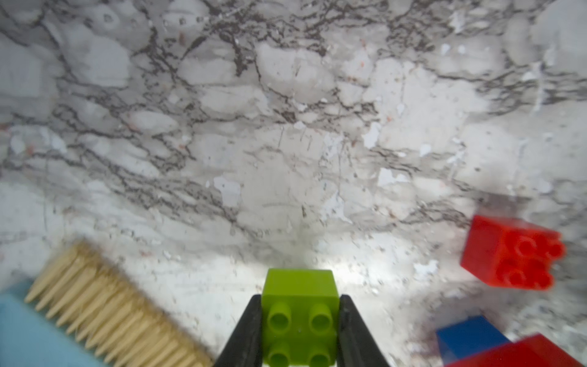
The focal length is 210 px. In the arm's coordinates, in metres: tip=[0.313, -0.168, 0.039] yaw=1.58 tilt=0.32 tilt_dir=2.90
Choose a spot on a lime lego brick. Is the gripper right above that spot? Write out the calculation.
Lime lego brick: pixel (300, 318)
Spot straight below the gripper: (296, 303)
Error right in the picture ≈ 0.000 m
Error up in the picture ≈ 0.007 m, after correcting for the viewing angle (in raw pixels, the point is below the landing spot)
Picture right, in the arm's axes = (cos(yaw), sin(yaw)) = (cos(1.58), sin(1.58)) = (-0.009, 1.000)
Picture up, in the arm's axes = (-sin(yaw), cos(yaw)) = (-1.000, -0.009)
Move = error right × picture right + error up × picture up = 0.000 × (-0.009, 1.000) + 0.007 × (-1.000, -0.009) = (-0.007, 0.000) m
Goal = tip + move = (0.313, -0.168) + (-0.007, 0.000) = (0.306, -0.168) m
Length of the move = √((-0.007)² + 0.000²) = 0.007 m
Lined up (within 0.02 m)? 0.007 < 0.02, so yes
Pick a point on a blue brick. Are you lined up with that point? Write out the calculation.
Blue brick: pixel (469, 336)
Spot straight below the gripper: (296, 303)
Error right in the picture ≈ 0.105 m
Error up in the picture ≈ -0.038 m
Picture right, in the arm's axes = (cos(yaw), sin(yaw)) = (cos(1.58), sin(1.58)) = (-0.009, 1.000)
Picture up, in the arm's axes = (-sin(yaw), cos(yaw)) = (-1.000, -0.009)
Move = error right × picture right + error up × picture up = 0.105 × (-0.009, 1.000) + (-0.038) × (-1.000, -0.009) = (0.037, 0.105) m
Goal = tip + move = (0.313, -0.168) + (0.037, 0.105) = (0.350, -0.063) m
Length of the move = √(0.037² + 0.105²) = 0.111 m
Lined up (within 0.02 m)? 0.111 ≥ 0.02, so no
